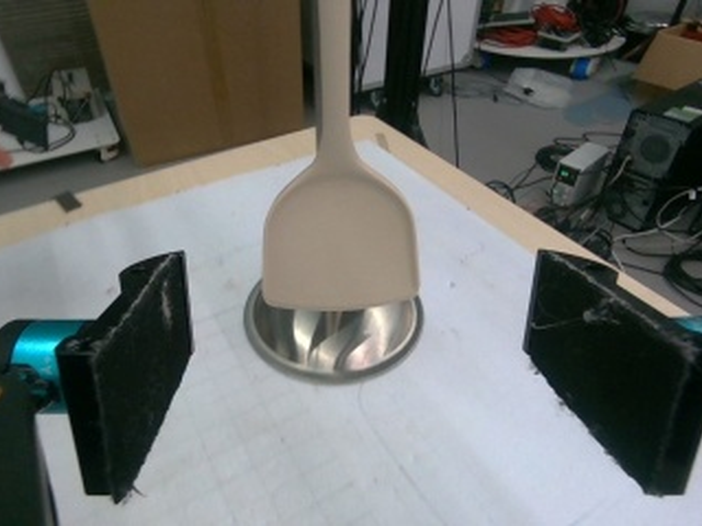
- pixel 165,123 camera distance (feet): 6.1
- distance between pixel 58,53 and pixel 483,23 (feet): 7.2
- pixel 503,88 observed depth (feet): 8.4
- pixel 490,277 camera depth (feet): 1.4
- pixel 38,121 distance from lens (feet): 1.0
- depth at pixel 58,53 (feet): 7.0
